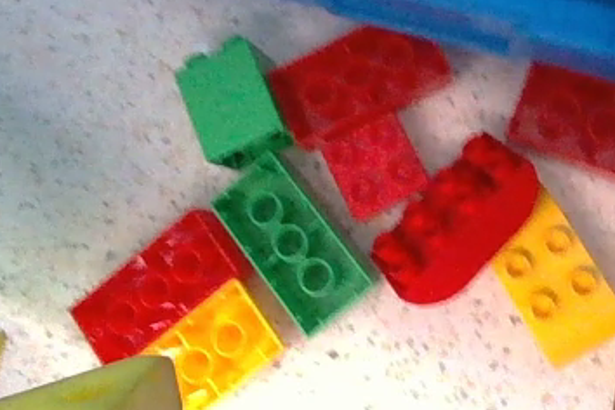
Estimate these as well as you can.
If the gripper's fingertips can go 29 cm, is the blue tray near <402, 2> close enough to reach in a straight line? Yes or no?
yes
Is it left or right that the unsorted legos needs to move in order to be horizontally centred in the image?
left
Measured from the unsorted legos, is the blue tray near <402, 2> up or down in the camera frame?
up
